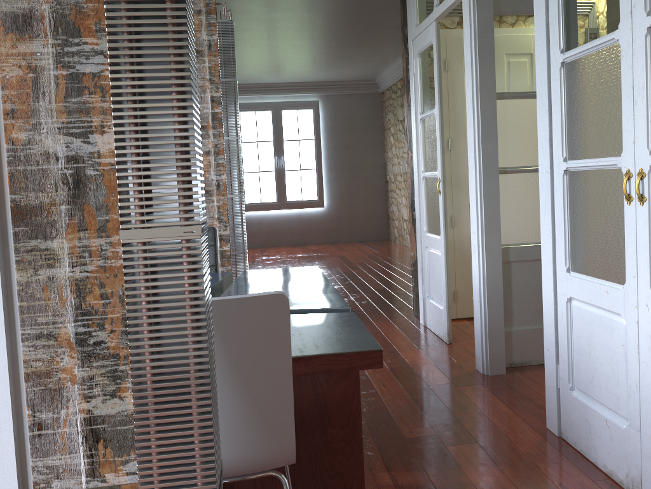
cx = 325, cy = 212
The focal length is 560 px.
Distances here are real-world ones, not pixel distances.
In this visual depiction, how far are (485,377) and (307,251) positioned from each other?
6429 mm

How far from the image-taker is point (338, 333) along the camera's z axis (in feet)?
5.98

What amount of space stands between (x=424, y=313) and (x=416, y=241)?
0.58m

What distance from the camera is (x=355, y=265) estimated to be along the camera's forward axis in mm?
7710

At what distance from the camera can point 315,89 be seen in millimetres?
10439

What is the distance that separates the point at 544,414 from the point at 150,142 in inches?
98.5

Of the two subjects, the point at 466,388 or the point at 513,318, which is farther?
the point at 513,318

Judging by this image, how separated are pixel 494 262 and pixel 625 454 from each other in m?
1.33

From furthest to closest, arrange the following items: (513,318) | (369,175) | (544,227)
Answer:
(369,175) → (513,318) → (544,227)

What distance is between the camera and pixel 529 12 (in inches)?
128

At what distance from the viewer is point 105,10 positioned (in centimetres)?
80

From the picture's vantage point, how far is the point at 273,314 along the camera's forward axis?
122 cm

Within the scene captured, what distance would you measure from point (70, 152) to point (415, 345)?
3.37 meters

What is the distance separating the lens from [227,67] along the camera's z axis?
3854 mm

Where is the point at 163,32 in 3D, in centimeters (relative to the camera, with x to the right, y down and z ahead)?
(-23, -26, 80)

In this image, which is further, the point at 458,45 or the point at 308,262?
the point at 308,262

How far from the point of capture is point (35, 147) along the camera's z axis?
0.80m

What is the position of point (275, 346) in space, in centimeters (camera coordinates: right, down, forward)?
(-11, 29, 124)

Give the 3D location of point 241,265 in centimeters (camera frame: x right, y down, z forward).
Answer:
(-58, 36, 392)

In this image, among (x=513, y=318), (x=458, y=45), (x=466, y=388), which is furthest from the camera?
(x=458, y=45)

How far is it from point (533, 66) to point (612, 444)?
6.88 ft

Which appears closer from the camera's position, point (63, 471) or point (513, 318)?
point (63, 471)

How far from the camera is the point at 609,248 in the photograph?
2.04 meters
